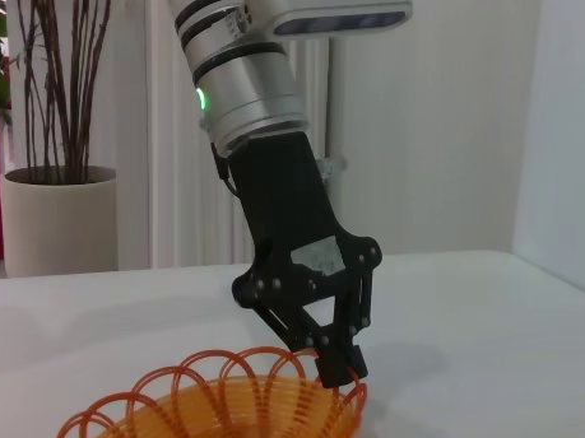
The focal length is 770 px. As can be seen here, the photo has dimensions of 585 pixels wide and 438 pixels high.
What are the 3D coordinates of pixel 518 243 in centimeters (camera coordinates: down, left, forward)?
(2.7, -24.2, 82.2)

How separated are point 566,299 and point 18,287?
1.556ft

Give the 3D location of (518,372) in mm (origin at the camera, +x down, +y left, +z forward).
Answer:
(105, -154, 525)

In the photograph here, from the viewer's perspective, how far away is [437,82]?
4.491ft

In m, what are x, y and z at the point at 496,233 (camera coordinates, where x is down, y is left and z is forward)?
(0.023, -0.317, 1.189)

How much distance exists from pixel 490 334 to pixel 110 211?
1.834 meters

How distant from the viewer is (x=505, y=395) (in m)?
0.492

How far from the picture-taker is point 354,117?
1.815 meters

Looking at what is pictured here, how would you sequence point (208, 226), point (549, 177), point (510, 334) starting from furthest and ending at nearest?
point (208, 226), point (549, 177), point (510, 334)

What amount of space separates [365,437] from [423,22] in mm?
1117

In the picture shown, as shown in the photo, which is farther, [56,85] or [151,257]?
[56,85]

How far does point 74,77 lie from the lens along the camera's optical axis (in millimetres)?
2543

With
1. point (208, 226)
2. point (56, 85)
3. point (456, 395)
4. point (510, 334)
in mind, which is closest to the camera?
point (456, 395)

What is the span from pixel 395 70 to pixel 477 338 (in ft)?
3.459

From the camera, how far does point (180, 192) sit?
75.99 inches

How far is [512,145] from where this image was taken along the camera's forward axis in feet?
3.727

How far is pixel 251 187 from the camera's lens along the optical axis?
0.379m

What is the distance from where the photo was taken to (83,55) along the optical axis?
2568 millimetres

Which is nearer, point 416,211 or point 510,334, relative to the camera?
point 510,334

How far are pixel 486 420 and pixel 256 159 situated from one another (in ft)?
0.706

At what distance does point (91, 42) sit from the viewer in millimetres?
2555

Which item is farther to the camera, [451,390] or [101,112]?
[101,112]

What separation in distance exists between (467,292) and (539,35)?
0.941 ft
